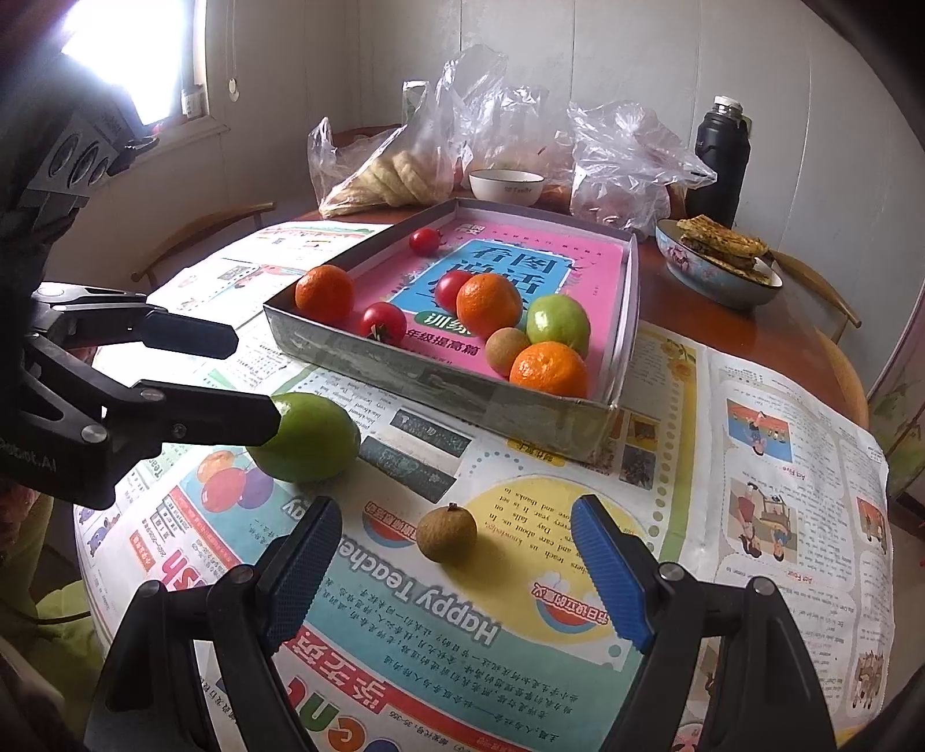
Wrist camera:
After a 180-degree roll of the camera about its lens axis, is the green fruit @ 316,442 pictured to the right or left of the orange @ 489,303? right
If the green fruit @ 316,442 were pushed to the left in the image, would it end up nearer the photo's centre? no
Suppose a depth sensor's output is colored so far things are bright and near things are dark. Which of the small brown round fruit @ 448,531 or the orange @ 489,303 shows up darker? the small brown round fruit
